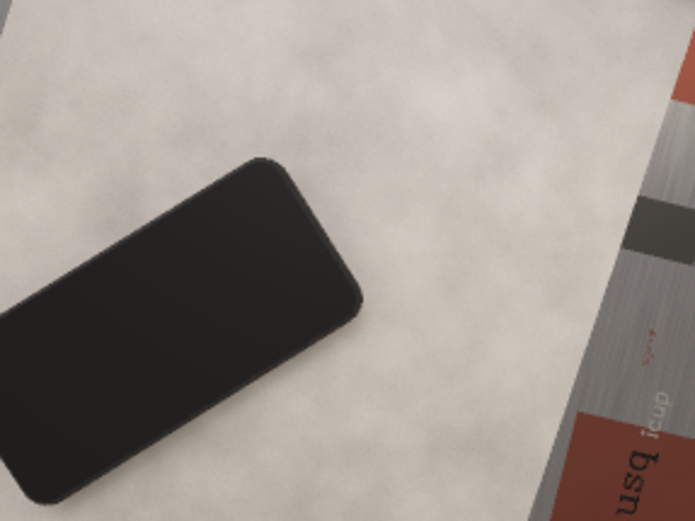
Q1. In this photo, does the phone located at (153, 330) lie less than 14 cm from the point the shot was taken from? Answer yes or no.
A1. no

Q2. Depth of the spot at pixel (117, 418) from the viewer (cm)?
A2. 30.1 cm

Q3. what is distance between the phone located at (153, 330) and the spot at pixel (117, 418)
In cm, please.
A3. 3.8 cm

